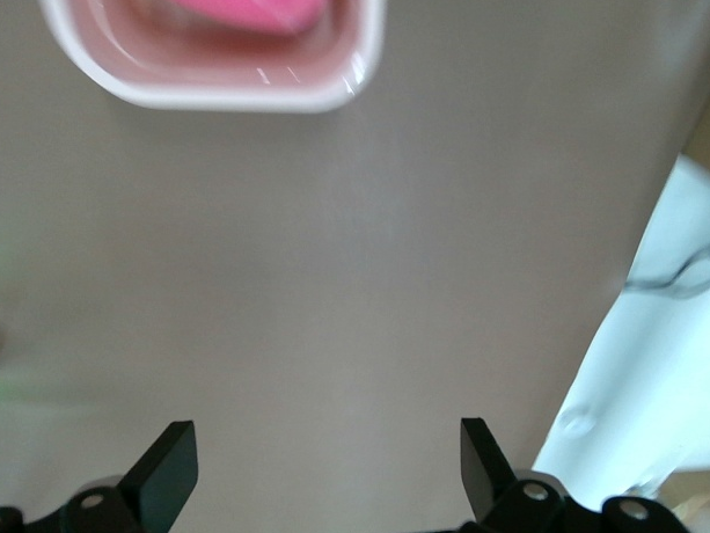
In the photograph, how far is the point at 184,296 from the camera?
64.1 cm

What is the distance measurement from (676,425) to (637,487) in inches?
9.41

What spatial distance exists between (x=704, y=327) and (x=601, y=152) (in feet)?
1.461

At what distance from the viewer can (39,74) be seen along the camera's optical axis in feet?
1.530

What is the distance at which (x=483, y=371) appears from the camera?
790 millimetres

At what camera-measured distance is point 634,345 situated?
79.3 centimetres

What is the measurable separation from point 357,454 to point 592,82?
29.60 inches

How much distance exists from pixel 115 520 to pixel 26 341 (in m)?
0.712

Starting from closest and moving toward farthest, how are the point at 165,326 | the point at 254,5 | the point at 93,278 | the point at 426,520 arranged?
the point at 254,5 < the point at 93,278 < the point at 165,326 < the point at 426,520

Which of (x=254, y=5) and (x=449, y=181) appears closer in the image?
(x=254, y=5)

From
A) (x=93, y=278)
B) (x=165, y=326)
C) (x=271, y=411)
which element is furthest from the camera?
(x=271, y=411)

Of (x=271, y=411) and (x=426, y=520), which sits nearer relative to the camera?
(x=271, y=411)

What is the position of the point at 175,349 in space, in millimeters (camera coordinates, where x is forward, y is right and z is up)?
(694, -278, -128)

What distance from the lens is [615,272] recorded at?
692mm

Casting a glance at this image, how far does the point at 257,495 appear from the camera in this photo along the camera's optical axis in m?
0.942

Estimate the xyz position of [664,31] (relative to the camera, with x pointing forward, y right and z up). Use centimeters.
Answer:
(49.8, 35.0, 26.6)

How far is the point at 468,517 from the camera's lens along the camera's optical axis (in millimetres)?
1084

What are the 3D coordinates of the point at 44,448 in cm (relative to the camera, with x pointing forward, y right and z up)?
(79.6, -55.2, -32.5)

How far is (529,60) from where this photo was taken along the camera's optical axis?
1.649ft

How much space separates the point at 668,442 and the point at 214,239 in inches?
41.51

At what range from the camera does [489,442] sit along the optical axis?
12.9cm

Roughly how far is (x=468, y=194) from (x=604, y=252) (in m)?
0.248

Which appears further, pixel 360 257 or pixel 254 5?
pixel 360 257
